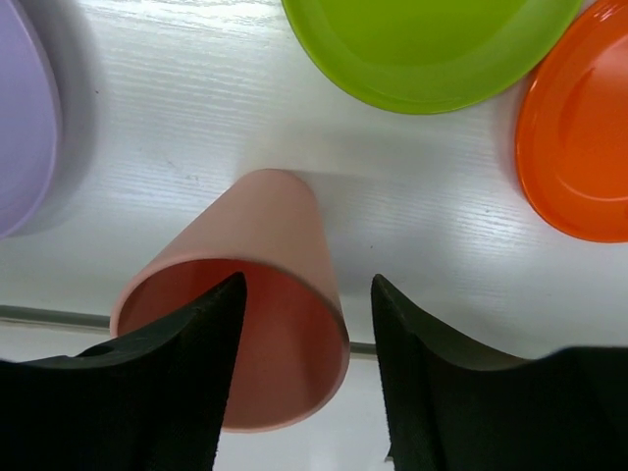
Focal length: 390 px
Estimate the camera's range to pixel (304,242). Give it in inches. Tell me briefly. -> Along the camera's viewing axis, pixel (304,242) is 6.0 in out.
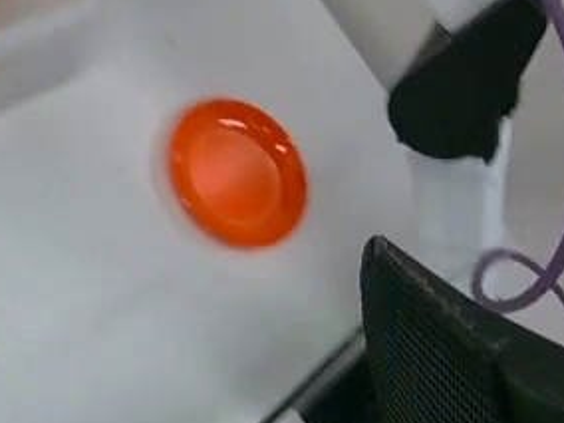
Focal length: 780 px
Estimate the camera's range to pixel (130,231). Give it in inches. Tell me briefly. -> Along the camera's viewing axis, pixel (130,231) is 25.8 in out.
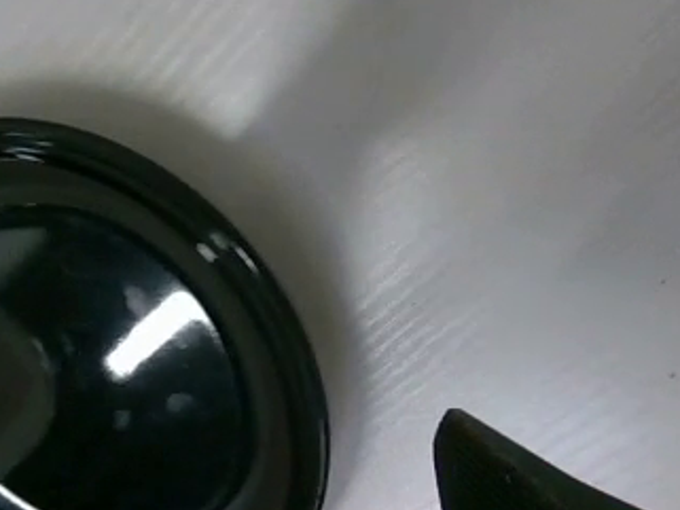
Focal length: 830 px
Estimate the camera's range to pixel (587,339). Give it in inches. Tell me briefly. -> Along the camera's viewing axis, pixel (587,339) is 7.3 in out.
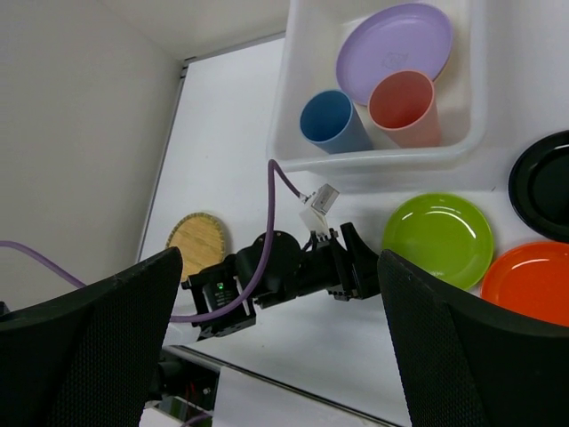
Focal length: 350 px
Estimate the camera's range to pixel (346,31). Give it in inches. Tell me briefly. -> Along the camera's viewing axis, pixel (346,31) is 27.1 in out.
